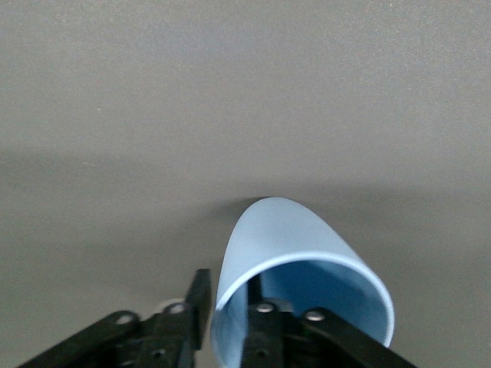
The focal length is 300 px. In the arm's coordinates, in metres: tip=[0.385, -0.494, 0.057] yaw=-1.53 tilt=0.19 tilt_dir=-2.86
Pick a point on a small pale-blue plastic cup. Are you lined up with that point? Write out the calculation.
Small pale-blue plastic cup: pixel (280, 241)
Going straight down, the gripper lands at: (229, 299)
Gap right in the picture ≈ 0.025 m
Gap up in the picture ≈ 0.042 m
Picture right, in the arm's axes = (cos(yaw), sin(yaw)) = (cos(-1.53), sin(-1.53)) = (0.041, -0.999)
Picture up, in the arm's axes = (-sin(yaw), cos(yaw)) = (0.999, 0.041)
Move = gap right × picture right + gap up × picture up = 0.025 × (0.041, -0.999) + 0.042 × (0.999, 0.041) = (0.043, -0.023) m
Target = tip + move = (0.385, -0.494) + (0.043, -0.023) = (0.428, -0.517) m
Distance to move = √(0.043² + (-0.023)²) = 0.049 m
Lined up (within 0.02 m)? 0.049 ≥ 0.02, so no
